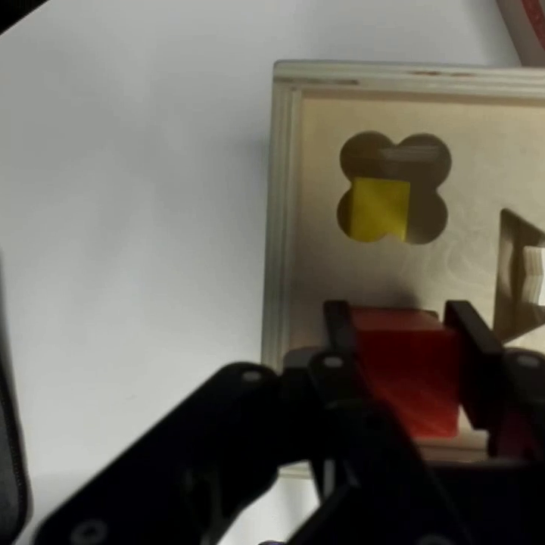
Prompt: How wide do my fingers need to spread to hold the yellow block at (381, 206)?
1: 2.1cm
2: 4.2cm
Response: 1: 2.1cm

Prompt: How far would I have to move to get from the red block at (415, 378) to the yellow block at (381, 206) in a straight line?
1: 6.7cm
2: 12.2cm
Response: 1: 6.7cm

Prompt: Tell which is farther away: the yellow block at (381, 206) or the red block at (415, 378).
1: the yellow block
2: the red block
Response: 1: the yellow block

